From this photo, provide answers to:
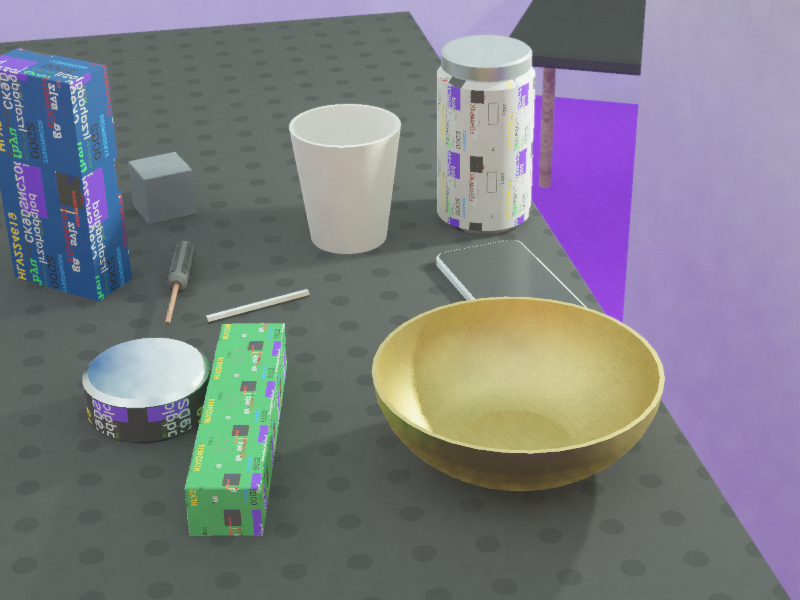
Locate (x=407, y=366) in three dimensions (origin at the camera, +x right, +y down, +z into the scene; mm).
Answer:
(5, 44, 958)

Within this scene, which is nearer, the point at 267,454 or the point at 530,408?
the point at 267,454

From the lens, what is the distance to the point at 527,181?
119.8 cm

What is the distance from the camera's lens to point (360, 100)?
1.47 metres

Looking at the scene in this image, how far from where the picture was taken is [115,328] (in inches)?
42.45

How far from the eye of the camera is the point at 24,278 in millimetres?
1144

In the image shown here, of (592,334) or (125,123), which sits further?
(125,123)

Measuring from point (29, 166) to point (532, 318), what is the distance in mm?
399

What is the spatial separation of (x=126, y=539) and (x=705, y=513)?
1.150 ft

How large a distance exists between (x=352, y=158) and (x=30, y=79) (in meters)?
0.25

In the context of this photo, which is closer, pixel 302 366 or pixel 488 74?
pixel 302 366

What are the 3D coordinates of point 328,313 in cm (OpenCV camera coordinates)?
(-5.4, 1.0, 109.3)

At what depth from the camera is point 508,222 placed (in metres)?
1.20

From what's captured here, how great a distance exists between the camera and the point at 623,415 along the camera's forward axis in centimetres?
93.1

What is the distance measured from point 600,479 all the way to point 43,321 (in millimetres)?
447

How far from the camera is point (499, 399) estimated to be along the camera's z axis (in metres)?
0.98

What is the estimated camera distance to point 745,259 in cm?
157.1

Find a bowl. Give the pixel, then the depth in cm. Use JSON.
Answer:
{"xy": [517, 390], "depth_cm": 98.1}
